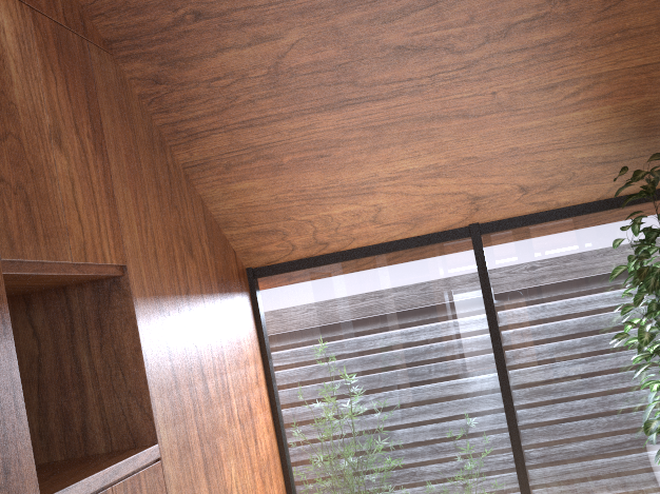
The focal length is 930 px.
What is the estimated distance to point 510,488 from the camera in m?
4.63

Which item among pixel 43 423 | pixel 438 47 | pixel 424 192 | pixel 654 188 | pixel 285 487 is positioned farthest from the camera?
pixel 285 487

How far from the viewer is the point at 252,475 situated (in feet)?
14.1

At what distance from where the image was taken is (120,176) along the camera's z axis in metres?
3.44

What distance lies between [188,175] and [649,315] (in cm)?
211

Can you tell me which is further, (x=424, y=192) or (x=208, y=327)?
(x=424, y=192)

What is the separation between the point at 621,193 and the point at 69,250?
9.13 feet

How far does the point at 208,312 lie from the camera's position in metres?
4.12

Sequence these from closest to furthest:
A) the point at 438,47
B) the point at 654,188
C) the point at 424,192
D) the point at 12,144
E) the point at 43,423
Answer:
the point at 12,144
the point at 43,423
the point at 438,47
the point at 654,188
the point at 424,192

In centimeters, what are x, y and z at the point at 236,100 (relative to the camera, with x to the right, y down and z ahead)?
(-38, -60, 385)

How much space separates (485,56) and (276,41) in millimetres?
834

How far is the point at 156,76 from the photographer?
146 inches

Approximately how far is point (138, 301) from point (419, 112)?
4.76ft

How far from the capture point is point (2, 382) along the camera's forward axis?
2.38 m

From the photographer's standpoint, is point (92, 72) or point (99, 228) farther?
point (92, 72)

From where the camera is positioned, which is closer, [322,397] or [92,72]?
[92,72]

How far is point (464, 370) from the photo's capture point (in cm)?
469

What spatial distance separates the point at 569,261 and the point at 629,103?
0.92 metres

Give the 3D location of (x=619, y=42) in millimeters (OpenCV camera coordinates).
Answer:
(1151, -813, 3715)

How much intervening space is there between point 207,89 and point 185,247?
2.23 ft

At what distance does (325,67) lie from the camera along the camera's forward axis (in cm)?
373

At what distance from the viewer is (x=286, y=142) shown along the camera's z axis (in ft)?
13.4

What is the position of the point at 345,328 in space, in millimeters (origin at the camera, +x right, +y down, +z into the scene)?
(79, 418, 4805)
